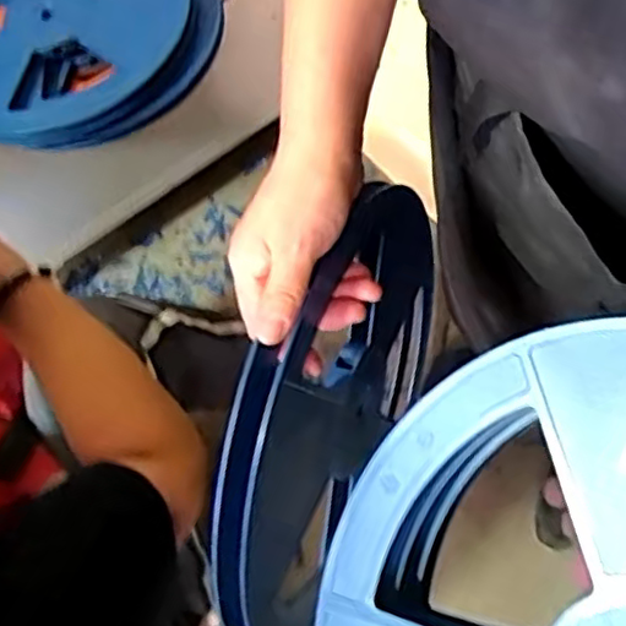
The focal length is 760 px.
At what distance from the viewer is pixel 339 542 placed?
408 millimetres

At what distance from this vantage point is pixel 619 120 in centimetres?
28.1

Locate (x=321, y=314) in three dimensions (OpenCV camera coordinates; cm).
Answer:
(0.9, -0.2, 45.3)

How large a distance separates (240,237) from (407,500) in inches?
6.58

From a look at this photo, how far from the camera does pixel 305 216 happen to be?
41.3cm

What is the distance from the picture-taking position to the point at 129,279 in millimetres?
1373

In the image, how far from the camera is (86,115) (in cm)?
84.0

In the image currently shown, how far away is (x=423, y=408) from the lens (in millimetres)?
381

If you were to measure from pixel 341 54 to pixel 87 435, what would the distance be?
34.0cm

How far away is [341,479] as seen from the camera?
56.5 cm

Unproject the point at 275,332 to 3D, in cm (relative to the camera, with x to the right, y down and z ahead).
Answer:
(-1.6, 0.8, 41.6)

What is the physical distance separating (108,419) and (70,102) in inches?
16.87

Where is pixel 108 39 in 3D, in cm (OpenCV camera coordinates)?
(-22.1, -31.0, 87.3)

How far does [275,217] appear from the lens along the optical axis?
418 mm

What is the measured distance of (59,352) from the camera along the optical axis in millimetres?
600

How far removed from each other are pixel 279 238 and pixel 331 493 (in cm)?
22.1
